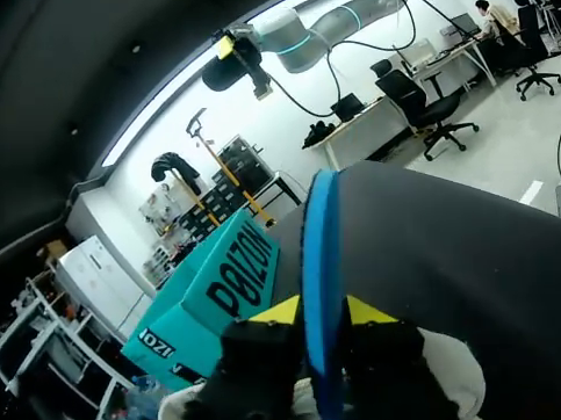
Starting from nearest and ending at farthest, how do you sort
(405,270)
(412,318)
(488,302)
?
1. (488,302)
2. (412,318)
3. (405,270)

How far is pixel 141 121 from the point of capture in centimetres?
267.1

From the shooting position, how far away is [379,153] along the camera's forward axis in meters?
3.108

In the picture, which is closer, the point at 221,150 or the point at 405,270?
the point at 405,270

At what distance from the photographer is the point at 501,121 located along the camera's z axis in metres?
1.503

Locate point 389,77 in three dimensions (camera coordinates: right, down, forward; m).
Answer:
(1.042, -1.350, 2.014)

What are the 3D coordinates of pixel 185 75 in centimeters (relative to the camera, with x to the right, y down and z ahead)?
(-124.5, -163.8, 255.8)

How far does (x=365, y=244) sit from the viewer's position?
1.316ft

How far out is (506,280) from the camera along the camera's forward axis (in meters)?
0.151

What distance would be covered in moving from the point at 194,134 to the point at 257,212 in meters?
1.372

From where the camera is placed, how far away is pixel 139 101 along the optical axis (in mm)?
2563

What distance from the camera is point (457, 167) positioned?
1.604 meters

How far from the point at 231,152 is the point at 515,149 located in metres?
2.795

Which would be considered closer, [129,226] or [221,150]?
[221,150]

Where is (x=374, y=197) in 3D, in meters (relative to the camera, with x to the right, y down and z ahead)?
(0.210, -0.028, 0.521)

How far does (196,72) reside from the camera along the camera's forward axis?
275.7 centimetres

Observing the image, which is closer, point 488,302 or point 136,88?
point 488,302

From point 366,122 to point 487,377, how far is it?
10.952ft

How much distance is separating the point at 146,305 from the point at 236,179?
80.51 inches

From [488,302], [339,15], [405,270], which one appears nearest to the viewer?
[488,302]

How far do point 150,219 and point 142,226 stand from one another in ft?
0.685

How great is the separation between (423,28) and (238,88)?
292.6 cm

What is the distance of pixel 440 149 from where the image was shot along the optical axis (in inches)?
80.23
